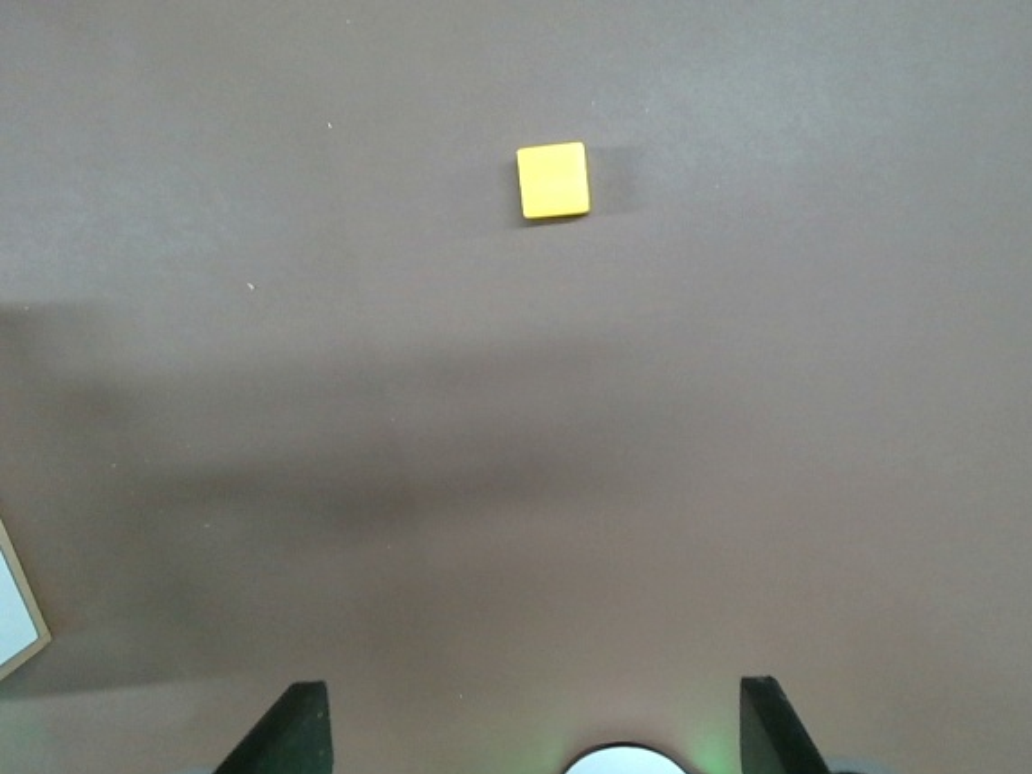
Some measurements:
[INFO] the block est. width: 53 millimeters.
[INFO] the block distance to camera: 527 millimeters.
